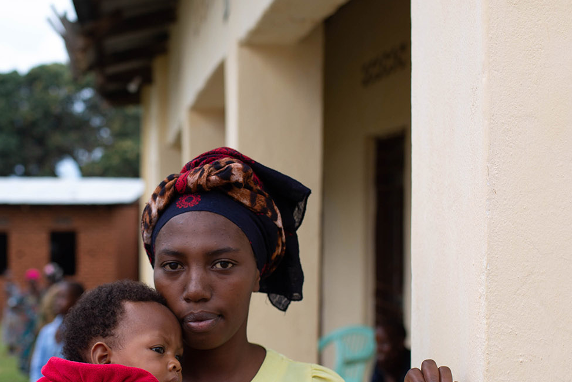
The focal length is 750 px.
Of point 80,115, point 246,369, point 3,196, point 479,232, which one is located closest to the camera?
point 479,232

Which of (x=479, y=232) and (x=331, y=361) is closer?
(x=479, y=232)

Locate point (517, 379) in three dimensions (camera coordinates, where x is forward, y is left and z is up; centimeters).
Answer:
(129, -38, -32)

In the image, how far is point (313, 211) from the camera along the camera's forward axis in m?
3.27

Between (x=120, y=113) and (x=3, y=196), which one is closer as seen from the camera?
(x=3, y=196)

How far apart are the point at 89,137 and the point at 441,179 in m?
28.7

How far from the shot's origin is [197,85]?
204 inches

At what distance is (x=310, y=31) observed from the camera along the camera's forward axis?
11.2 feet

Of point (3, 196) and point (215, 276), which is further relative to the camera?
point (3, 196)

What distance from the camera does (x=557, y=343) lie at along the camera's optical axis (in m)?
1.31

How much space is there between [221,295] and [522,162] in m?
0.61

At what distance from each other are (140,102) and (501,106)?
35.4 ft

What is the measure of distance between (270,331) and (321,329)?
12.3 ft

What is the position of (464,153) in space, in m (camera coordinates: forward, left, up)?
(1.40, -0.31, 0.06)

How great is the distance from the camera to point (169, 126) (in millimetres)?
8264

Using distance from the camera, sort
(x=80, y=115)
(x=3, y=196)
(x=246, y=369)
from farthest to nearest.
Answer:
1. (x=80, y=115)
2. (x=3, y=196)
3. (x=246, y=369)

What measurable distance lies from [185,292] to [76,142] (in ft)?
93.4

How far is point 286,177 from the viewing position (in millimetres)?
1640

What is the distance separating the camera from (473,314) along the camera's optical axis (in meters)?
1.33

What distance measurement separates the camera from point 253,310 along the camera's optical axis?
3225 millimetres

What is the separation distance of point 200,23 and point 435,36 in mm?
3802

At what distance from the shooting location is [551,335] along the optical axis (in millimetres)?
1310

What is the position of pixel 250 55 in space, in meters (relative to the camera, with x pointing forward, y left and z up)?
(3.44, 0.16, 0.61)
